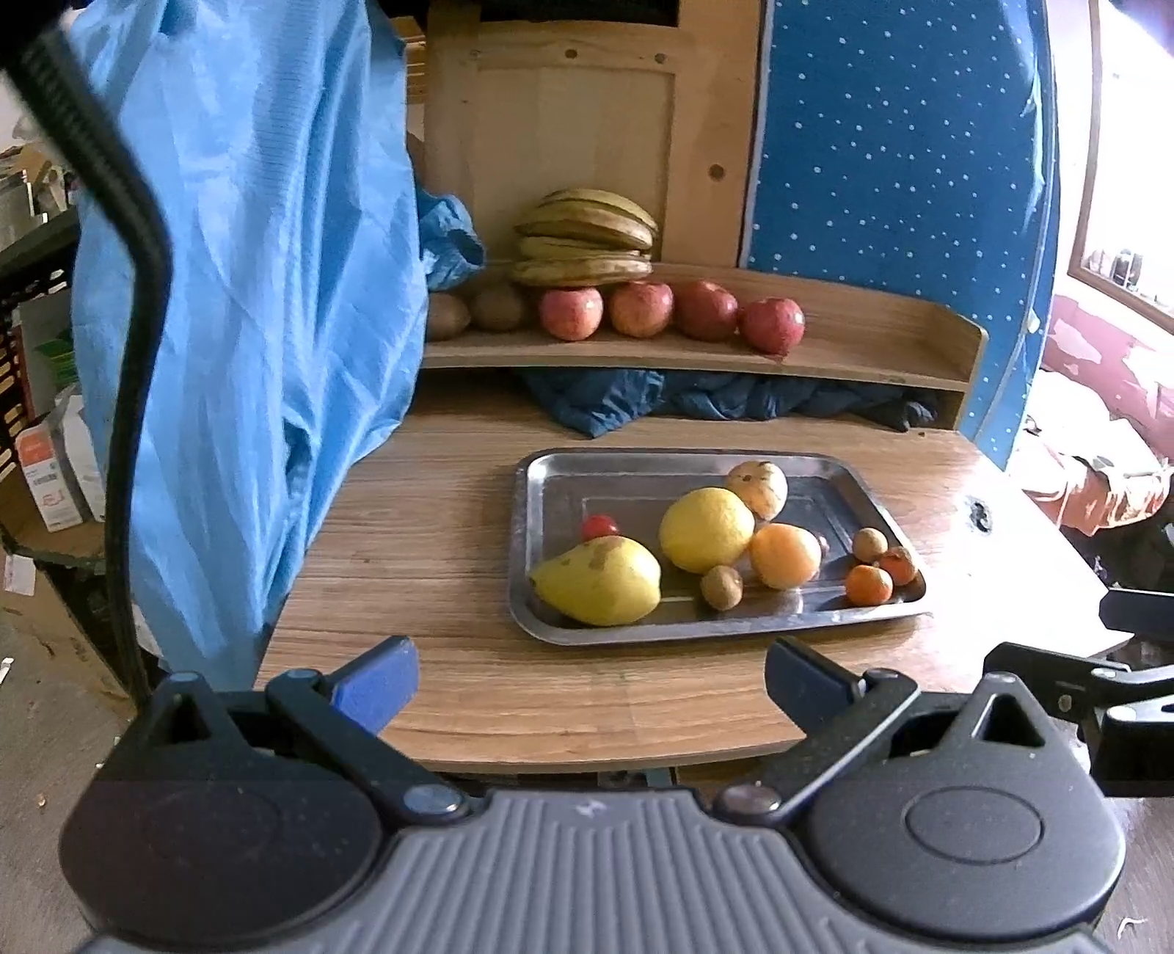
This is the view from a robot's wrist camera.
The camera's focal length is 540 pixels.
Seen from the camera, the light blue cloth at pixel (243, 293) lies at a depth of 10.1in.
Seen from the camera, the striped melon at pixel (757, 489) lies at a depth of 15.1in.
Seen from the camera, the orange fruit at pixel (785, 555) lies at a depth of 13.1in.
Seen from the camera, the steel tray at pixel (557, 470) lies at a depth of 17.7in.
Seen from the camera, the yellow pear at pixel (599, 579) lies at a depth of 11.6in.
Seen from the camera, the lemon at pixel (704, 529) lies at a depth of 13.2in.
